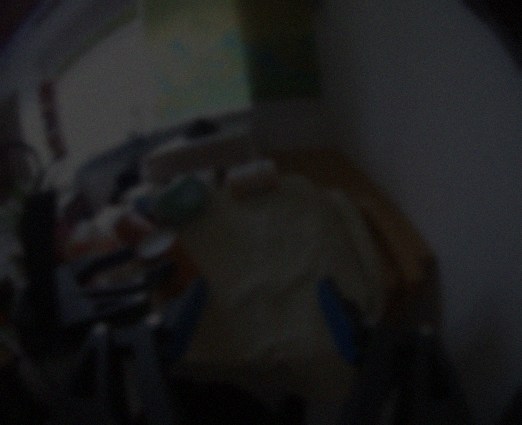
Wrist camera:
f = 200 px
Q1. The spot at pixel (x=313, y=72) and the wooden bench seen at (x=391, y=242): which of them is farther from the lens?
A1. spot at pixel (x=313, y=72)

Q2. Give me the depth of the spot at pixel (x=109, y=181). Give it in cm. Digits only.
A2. 183.0

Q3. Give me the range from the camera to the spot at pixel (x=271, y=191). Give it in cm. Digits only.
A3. 43.5

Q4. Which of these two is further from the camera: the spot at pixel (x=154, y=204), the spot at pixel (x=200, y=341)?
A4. spot at pixel (x=154, y=204)

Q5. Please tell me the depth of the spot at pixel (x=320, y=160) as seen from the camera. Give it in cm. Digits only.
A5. 145.1

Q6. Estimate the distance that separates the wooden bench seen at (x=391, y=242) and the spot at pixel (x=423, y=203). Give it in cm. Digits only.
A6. 57.7

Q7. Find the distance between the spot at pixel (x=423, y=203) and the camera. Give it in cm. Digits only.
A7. 63.7

